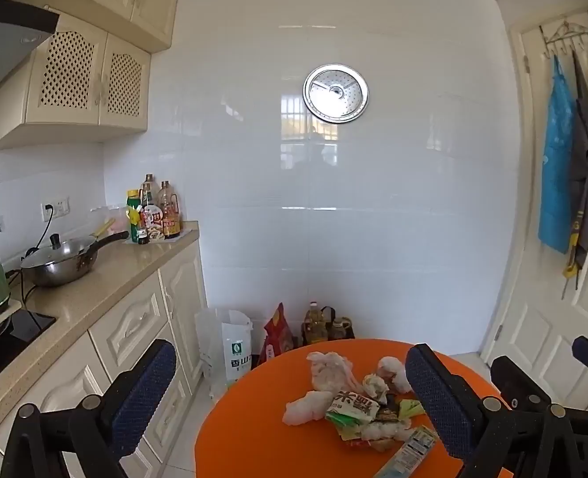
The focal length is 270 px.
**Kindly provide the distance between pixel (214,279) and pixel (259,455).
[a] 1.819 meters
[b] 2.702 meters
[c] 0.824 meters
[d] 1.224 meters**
d

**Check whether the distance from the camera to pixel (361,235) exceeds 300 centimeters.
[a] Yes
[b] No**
b

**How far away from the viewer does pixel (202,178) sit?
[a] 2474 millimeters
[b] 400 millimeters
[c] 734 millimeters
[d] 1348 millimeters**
d

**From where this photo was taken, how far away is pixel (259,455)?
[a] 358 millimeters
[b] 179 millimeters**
a

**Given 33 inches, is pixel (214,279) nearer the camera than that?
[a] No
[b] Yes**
a

